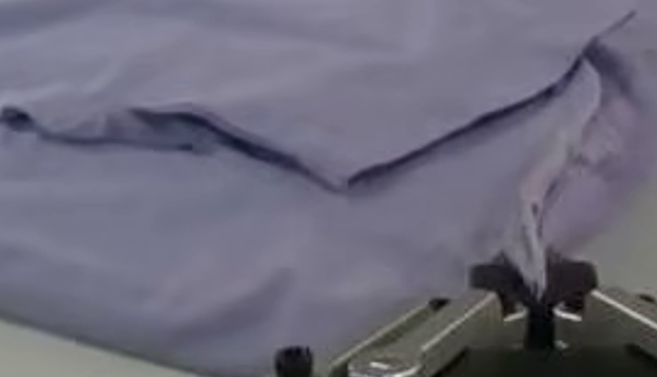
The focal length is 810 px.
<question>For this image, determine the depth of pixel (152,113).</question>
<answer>approximately 33.7cm</answer>
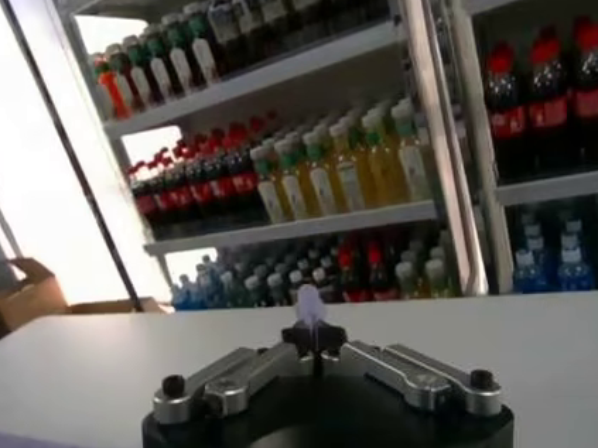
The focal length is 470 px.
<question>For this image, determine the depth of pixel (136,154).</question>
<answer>approximately 219.8cm</answer>
